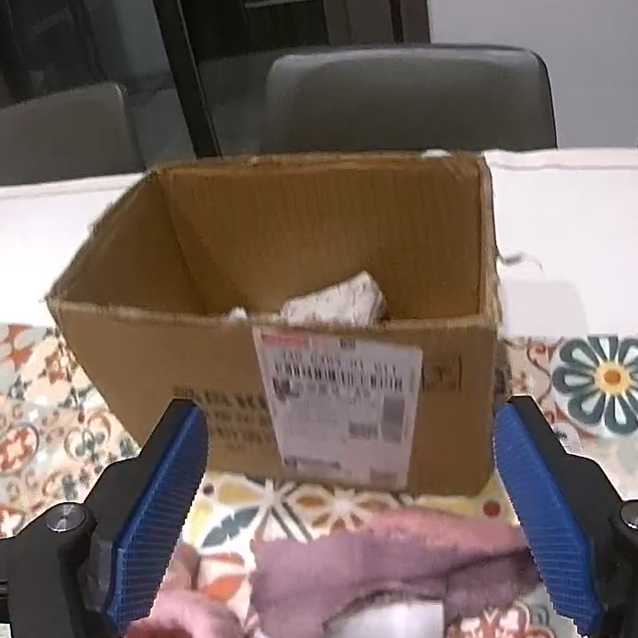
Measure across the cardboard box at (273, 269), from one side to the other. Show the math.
True size ~ 20.0 cm
Edge pixels: (273, 157), (273, 477)
Size in pixels = 477 - 157 = 320 px
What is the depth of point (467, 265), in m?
0.365
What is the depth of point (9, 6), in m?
1.487
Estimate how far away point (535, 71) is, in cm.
59.3
